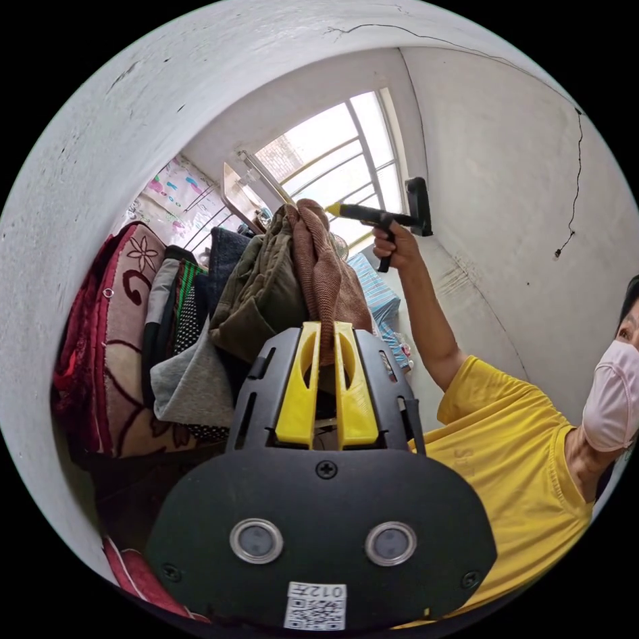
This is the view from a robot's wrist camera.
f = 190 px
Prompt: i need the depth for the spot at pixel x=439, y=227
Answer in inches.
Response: Roughly 111.8 inches.

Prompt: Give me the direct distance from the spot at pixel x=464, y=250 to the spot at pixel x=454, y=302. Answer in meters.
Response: Around 0.897 meters, point to point.

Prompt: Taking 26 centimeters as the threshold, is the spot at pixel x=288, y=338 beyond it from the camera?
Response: No.

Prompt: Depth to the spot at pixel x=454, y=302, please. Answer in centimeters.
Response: Roughly 268.3 centimeters from the viewpoint.

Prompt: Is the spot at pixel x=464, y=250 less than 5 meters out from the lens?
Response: Yes.

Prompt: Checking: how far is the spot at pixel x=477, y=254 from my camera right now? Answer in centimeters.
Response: 223.8 centimeters.

